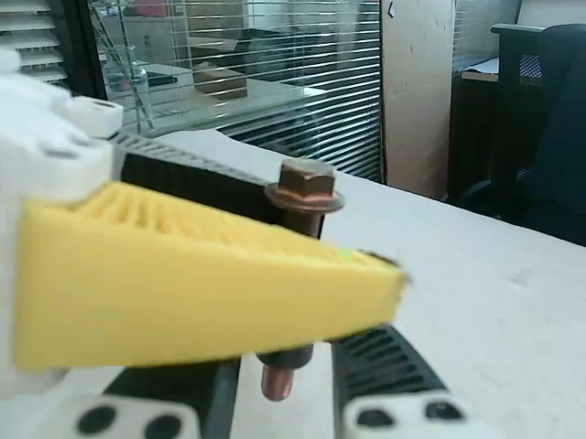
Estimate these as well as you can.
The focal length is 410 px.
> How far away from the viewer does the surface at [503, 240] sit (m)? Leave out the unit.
0.437
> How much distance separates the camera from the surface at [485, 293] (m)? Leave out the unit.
0.358
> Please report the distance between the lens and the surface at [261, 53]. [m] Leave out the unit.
1.095
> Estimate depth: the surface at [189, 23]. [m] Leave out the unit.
0.940
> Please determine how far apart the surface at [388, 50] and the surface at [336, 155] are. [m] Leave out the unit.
0.386
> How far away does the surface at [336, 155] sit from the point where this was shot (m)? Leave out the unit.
1.421
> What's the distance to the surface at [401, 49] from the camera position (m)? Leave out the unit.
1.426
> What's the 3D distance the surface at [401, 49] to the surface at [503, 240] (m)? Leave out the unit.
1.168
